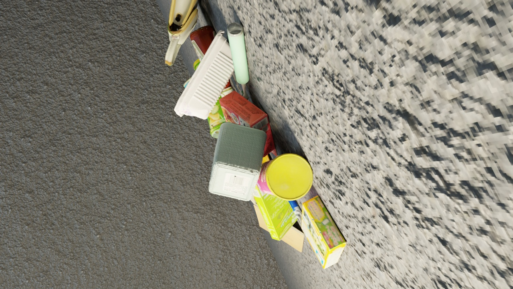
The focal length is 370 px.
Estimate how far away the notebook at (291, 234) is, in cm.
101.8
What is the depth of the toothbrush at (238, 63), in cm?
67.5
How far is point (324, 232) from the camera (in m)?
0.610
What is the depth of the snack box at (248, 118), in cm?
76.7
